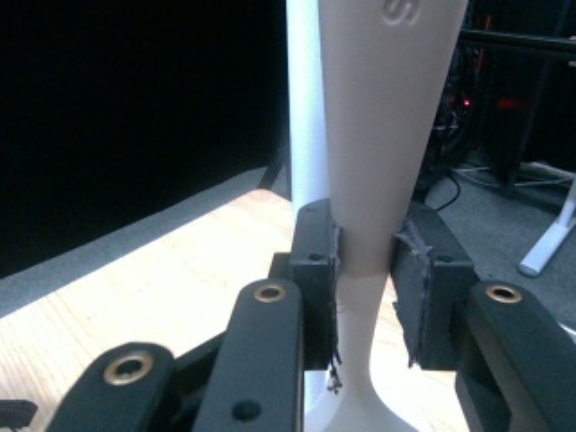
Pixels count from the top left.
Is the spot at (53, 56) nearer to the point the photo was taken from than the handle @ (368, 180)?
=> No.
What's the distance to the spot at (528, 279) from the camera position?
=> It's about 125.7cm away.
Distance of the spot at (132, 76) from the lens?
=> 129.5cm from the camera.
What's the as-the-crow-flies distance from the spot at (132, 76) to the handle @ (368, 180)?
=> My estimate is 139.0cm.
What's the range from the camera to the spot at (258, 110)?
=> That's 168.4cm.
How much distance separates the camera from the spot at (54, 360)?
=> That's 44.1cm.
